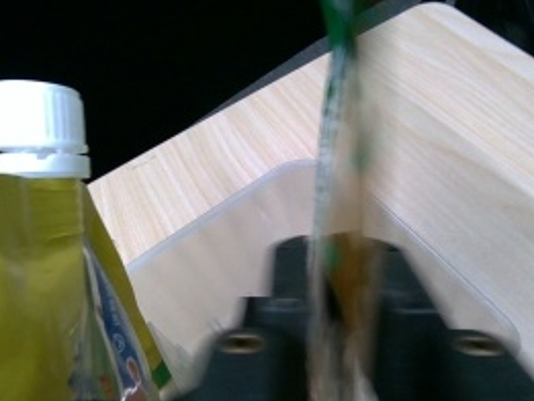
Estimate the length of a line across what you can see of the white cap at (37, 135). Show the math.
True size ≈ 2.2 cm
Edges: (37, 80), (37, 176)
Size in pixels = 176 − 80 = 96 px
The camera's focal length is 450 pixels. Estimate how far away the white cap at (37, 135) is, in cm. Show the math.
Depth = focal length × true size / size in pixels = 450 × 2.2 / 96 = 10.3 cm
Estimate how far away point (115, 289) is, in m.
0.149
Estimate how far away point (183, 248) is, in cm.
20.6
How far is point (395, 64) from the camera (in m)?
0.370
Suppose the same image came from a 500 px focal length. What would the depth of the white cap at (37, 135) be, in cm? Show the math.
Depth = focal length × true size / size in pixels = 500 × 2.2 / 96 = 11.5 cm
